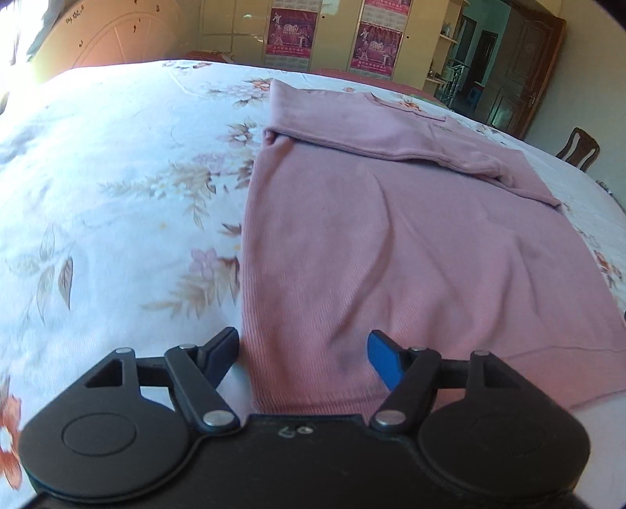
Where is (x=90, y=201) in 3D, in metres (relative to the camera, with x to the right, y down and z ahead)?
(-0.195, -0.059, 0.207)

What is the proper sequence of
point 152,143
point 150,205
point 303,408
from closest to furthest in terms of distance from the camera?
point 303,408
point 150,205
point 152,143

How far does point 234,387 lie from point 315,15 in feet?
8.87

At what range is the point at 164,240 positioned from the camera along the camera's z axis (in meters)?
0.19

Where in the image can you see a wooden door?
[520, 71]

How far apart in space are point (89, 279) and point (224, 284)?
3.92 inches

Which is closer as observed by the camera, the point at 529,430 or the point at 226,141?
the point at 529,430

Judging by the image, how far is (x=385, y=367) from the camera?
0.12 metres

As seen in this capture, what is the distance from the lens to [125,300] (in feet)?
0.51

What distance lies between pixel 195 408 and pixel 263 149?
0.27 m

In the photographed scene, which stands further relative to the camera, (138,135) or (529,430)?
(138,135)

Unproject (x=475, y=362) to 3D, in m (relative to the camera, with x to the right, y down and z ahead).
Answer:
(0.058, 0.033, 0.083)

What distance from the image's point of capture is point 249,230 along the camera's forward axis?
206mm

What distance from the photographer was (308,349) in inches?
6.05

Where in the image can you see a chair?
(579,149)

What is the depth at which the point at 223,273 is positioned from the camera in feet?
0.60

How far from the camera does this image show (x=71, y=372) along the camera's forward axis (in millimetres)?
119

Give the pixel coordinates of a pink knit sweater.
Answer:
(391, 235)

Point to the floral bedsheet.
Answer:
[117,176]

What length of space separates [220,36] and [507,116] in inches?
120.92

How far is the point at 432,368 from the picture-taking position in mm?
86
